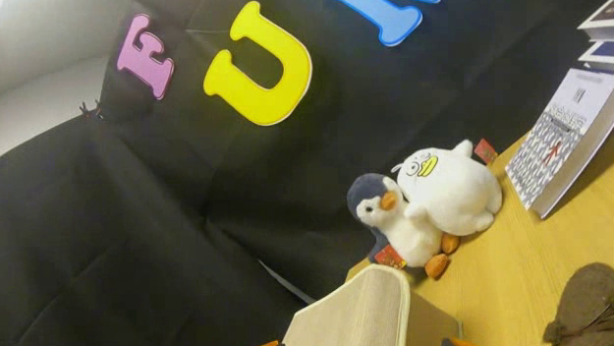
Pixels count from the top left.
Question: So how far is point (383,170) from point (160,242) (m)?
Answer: 0.782 m

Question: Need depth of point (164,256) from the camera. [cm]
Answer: 98.5 cm

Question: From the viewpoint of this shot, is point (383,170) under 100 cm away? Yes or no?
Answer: yes

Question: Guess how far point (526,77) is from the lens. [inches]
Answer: 20.9 in

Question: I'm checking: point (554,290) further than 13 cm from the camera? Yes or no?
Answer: yes

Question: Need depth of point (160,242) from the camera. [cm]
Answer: 101.2 cm

